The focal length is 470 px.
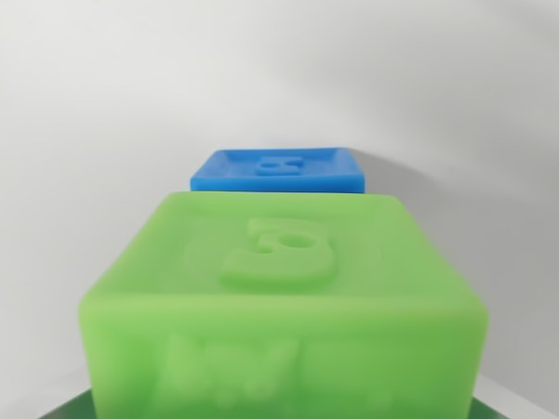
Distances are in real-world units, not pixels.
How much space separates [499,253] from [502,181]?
3.1 centimetres

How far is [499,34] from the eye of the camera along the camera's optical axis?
17.8 cm

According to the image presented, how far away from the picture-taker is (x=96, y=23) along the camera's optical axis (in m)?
0.180

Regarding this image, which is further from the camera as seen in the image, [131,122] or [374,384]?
[131,122]

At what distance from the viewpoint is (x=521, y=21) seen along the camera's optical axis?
176mm

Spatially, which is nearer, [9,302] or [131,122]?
[131,122]

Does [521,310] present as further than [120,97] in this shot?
Yes

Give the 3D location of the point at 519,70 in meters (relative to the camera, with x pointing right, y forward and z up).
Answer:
(0.092, 0.181, 0.054)

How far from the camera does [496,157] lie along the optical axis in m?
0.190

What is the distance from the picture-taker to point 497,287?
0.205 metres

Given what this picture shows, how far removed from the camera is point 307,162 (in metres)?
0.171

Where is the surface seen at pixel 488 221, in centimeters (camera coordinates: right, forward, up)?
(8.8, 19.7, -0.5)

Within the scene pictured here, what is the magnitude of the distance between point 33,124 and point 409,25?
0.152 meters

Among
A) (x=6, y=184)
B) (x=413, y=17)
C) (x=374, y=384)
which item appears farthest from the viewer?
(x=6, y=184)

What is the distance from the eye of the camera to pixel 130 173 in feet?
0.641

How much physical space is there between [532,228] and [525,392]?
0.081 metres

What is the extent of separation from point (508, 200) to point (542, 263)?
0.034 meters

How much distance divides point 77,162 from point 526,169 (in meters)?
0.183

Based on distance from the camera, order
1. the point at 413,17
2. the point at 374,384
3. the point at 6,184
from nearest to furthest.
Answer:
the point at 374,384
the point at 413,17
the point at 6,184

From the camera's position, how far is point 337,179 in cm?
14.3

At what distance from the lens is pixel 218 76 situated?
0.184 m

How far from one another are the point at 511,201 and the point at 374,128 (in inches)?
2.57

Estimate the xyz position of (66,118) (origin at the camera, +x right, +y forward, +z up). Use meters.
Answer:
(-0.084, 0.190, 0.036)
